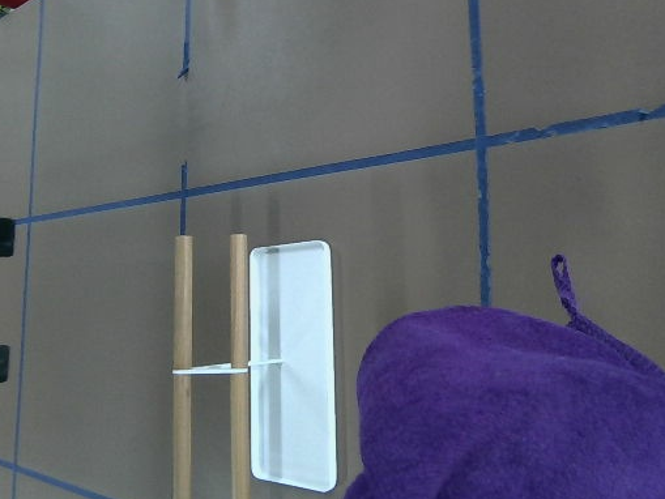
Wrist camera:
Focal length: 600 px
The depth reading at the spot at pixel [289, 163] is 661 millimetres.
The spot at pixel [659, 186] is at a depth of 432 millimetres.
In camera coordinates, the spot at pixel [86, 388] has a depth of 875 millimetres.
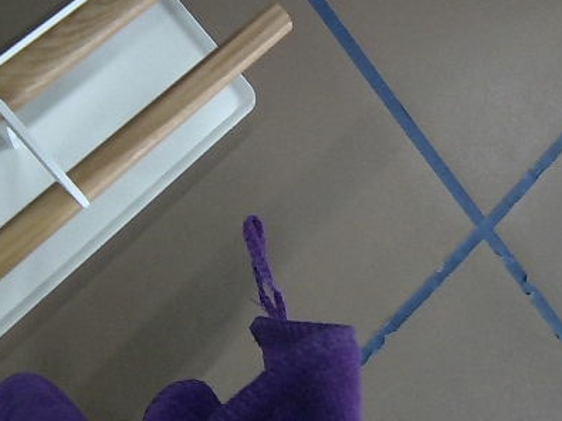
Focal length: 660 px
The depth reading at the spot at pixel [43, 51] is 234 millimetres.
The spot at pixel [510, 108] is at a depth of 464 millimetres.
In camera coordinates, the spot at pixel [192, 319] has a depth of 387 millimetres.
